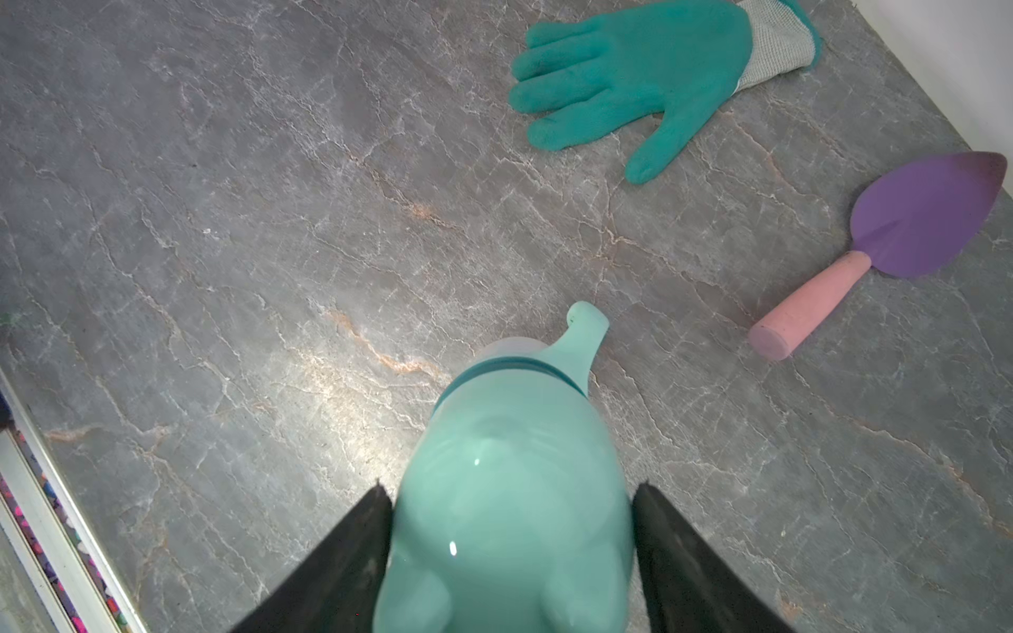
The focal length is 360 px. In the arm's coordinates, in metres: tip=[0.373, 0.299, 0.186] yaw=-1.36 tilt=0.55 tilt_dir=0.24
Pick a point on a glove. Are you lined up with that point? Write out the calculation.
Glove: pixel (666, 58)
Where the gripper would land: (515, 402)
Offset right in the image ≈ 0.111 m
Offset up in the image ≈ 0.239 m
Image right, in the arm's axes = (cos(yaw), sin(yaw)) = (cos(-1.36), sin(-1.36)) = (0.209, -0.978)
Image up, in the arm's axes = (-sin(yaw), cos(yaw)) = (0.978, 0.209)
Move = offset right × image right + offset up × image up = 0.111 × (0.209, -0.978) + 0.239 × (0.978, 0.209) = (0.257, -0.059) m
Goal = tip + move = (0.373, 0.299) + (0.257, -0.059) = (0.630, 0.240) m
Distance to move = √(0.257² + (-0.059)²) = 0.264 m
Lined up (within 0.02 m)? 0.264 ≥ 0.02, so no
